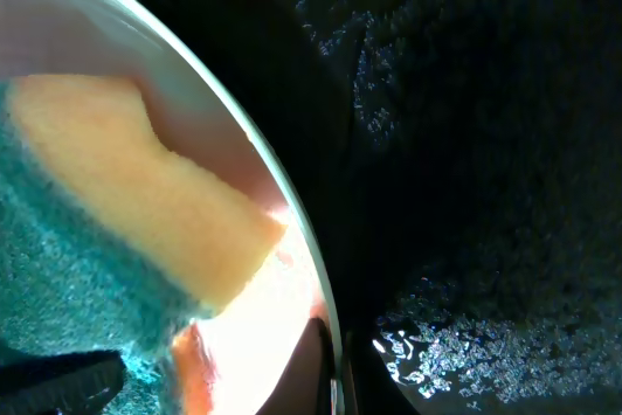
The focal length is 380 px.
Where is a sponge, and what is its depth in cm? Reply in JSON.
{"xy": [108, 222], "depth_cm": 7.2}
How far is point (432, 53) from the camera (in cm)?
7.4
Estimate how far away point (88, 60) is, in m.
0.088
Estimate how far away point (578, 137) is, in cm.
7.2
